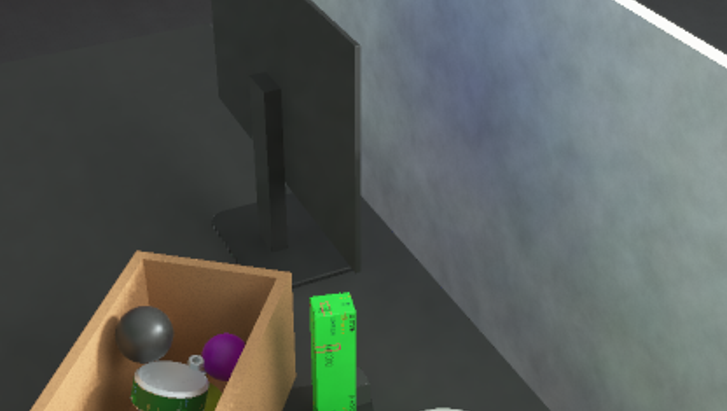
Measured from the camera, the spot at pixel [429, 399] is 4.6 ft away.
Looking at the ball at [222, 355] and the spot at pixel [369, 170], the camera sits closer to the ball at [222, 355].
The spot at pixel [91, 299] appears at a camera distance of 5.1 ft.
